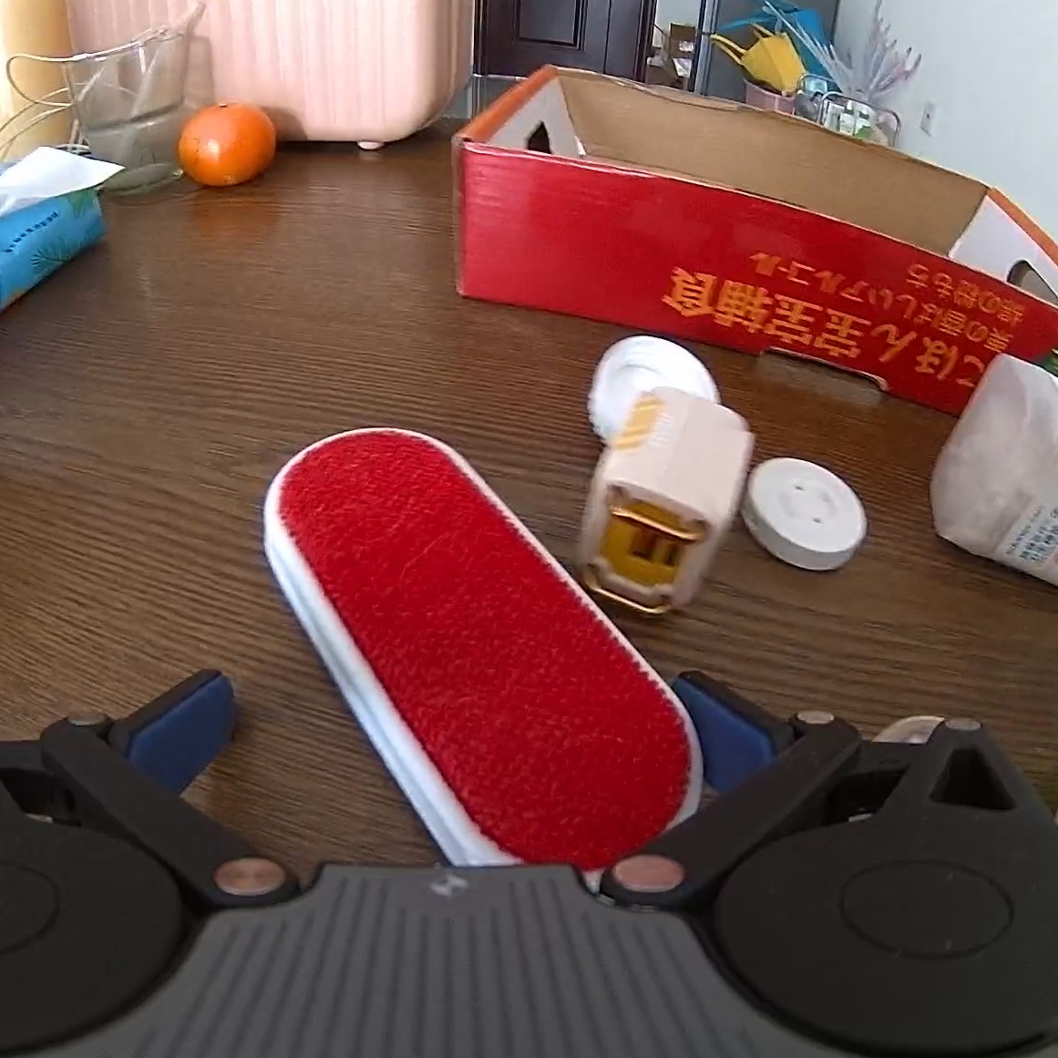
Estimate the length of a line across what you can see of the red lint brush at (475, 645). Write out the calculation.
Physical size ≈ 5.4 cm
Edge pixels: (358, 721), (574, 582)
Size in pixels = √((574 − 358)² + (721 − 582)²) = 257 px
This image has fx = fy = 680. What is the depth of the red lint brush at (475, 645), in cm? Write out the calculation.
Depth = focal length × physical size ÷ size in pixels = 680 × 5.4 ÷ 257 = 14.3 cm
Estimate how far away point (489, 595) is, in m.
0.144
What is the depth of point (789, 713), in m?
0.152
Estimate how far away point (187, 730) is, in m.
0.115
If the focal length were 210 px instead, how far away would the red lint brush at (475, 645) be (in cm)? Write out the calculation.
Depth = focal length × physical size ÷ size in pixels = 210 × 5.4 ÷ 257 = 4.4 cm
